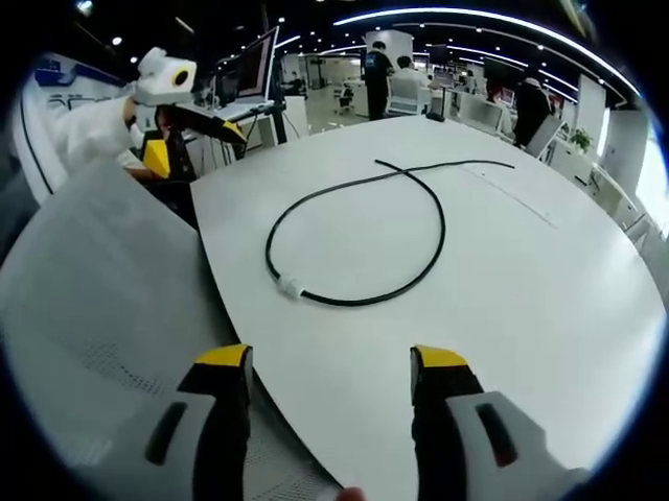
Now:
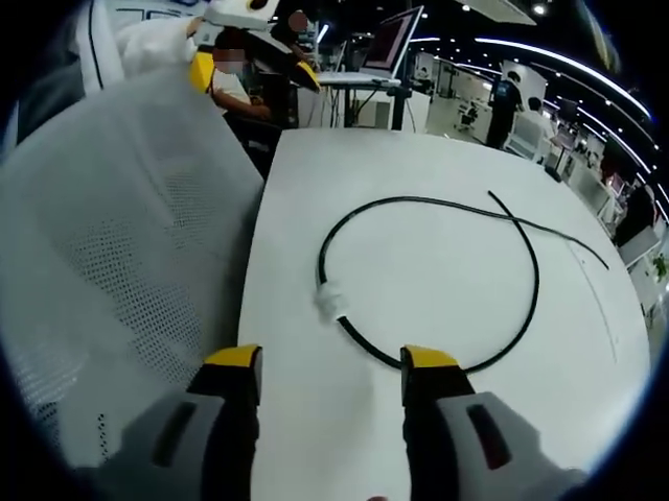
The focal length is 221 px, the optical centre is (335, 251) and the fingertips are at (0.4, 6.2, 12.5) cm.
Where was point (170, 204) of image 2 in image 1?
[141, 278]
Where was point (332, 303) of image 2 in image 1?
[292, 286]
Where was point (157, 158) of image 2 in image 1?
[118, 242]
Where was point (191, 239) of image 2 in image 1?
[168, 301]
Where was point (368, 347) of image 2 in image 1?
[330, 300]
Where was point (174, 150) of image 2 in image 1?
[126, 232]
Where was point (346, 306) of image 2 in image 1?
[302, 283]
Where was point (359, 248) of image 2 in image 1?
[293, 245]
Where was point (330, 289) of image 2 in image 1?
[286, 278]
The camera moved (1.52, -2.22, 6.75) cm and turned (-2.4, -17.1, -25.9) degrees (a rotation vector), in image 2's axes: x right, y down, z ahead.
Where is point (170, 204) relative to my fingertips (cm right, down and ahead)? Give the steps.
In image 1: (141, 278)
Lens distortion: too large to triangulate
Estimated depth: about 17.0 cm
Right of the camera: about -16.3 cm
Down from the camera: about -4.7 cm
Offset = (right, down, depth) - fingertips = (-16.3, -4.7, 17.0) - (0.4, 6.2, 12.5) = (-16.7, -10.9, 4.5) cm
Between the fingers? no
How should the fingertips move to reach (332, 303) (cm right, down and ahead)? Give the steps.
In image 1: (292, 286)
Lens distortion: small
With the camera's turn undone = (292, 286) rotated by (2.4, 17.1, 25.9) degrees = (348, 269)
Shift in y = 269 - 303 = -34 px
Pixels from centre = 269 - 251 = 18 px
Depth = (focal length * move down - pixels from centre * move ahead) / shift = (221 * (-2.22) - 18 * 6.75) / (-34) = (-490.62 - 121.5) / (-34) = -612.12 / (-34) = 18.0 cm
Right of the camera = (x - centre x) * depth / focal length = (332 - 335) * 18.0 / 221 = -0.2 cm
Down from the camera = (y - centre y) * depth / focal length = (303 - 251) * 18.0 / 221 = 4.2 cm
Offset = (right, down, depth) - fingertips = (-0.2, 4.2, 18.0) - (0.4, 6.2, 12.5) = (-0.6, -2.0, 5.5) cm
Between the fingers? no
